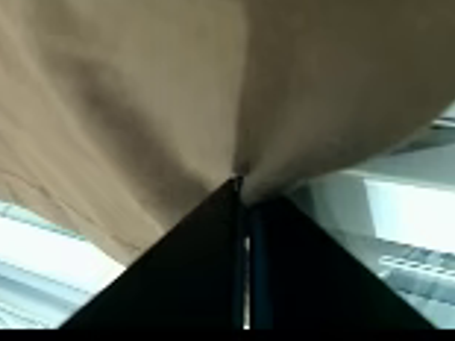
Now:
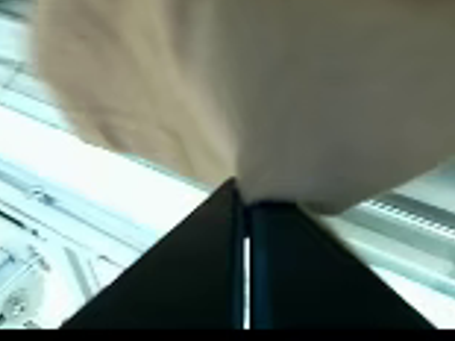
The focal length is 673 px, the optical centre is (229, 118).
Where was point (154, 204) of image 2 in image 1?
[73, 265]
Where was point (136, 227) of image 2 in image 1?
[69, 290]
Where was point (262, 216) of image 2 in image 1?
on the gripper
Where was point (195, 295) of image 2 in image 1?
on the gripper
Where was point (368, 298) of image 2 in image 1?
on the gripper
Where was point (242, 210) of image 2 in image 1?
on the gripper
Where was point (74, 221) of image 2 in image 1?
[14, 292]
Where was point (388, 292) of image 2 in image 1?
on the gripper
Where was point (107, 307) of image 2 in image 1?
on the gripper
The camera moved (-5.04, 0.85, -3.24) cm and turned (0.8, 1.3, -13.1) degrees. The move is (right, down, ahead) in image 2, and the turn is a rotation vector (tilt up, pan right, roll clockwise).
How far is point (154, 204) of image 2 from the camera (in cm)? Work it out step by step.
Same point in image 1: (73, 265)
Lens distortion: small
Without the rotation = (73, 265) rotated by (-0.8, -1.3, 13.1) degrees = (26, 234)
Shift in x = 26 - 154 = -128 px
Pixels from centre = 26 - 229 = -203 px
Depth = (focal length * move right - pixels from centre * move ahead) / shift = (673 * (-5.04) - (-203) * (-3.24)) / (-128) = (-3391.92 - 657.72) / (-128) = -4049.64 / (-128) = 31.6 cm
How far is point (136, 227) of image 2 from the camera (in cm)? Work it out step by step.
Same point in image 1: (69, 290)
Lens distortion: small
Without the rotation = (69, 290) rotated by (-0.8, -1.3, 13.1) degrees = (16, 258)
Shift in x = 16 - 136 = -120 px
Pixels from centre = 16 - 229 = -213 px
Depth = (focal length * move right - pixels from centre * move ahead) / shift = (673 * (-5.04) - (-213) * (-3.24)) / (-120) = (-3391.92 - 690.12) / (-120) = -4082.04 / (-120) = 34.0 cm
